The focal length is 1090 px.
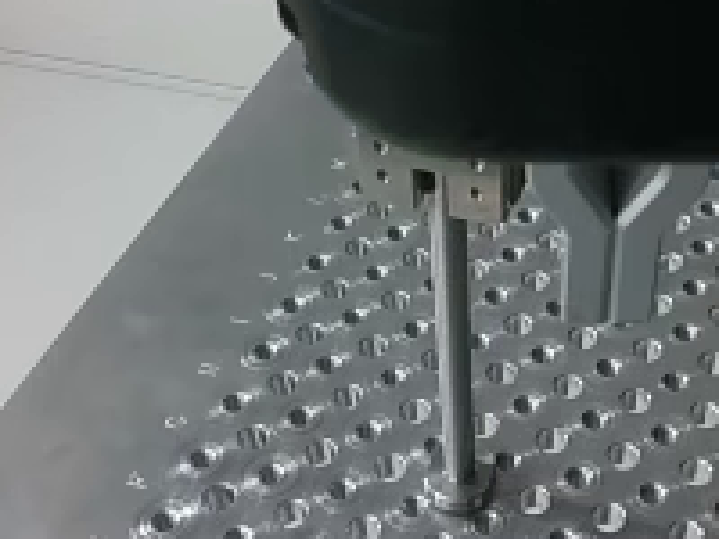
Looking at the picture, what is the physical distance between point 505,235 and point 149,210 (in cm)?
114.5

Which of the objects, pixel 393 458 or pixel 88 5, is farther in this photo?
pixel 88 5

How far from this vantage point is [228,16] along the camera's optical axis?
4.967 feet

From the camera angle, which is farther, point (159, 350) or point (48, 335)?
point (48, 335)

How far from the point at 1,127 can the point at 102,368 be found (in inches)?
53.36

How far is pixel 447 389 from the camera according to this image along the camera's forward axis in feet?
0.87

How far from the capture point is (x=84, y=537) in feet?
0.97

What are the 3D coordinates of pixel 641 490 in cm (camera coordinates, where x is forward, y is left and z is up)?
(28.7, -7.5, -5.9)

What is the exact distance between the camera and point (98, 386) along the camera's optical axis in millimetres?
331

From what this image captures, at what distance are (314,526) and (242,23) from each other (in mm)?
1301

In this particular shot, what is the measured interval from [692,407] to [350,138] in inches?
6.61

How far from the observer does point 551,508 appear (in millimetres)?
285

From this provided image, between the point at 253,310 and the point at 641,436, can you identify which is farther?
the point at 253,310

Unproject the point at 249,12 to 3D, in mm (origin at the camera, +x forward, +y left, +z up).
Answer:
(1500, 146, 346)

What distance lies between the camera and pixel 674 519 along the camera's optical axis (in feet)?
0.91

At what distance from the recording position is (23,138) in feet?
5.20

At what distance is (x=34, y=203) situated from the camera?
1489 mm
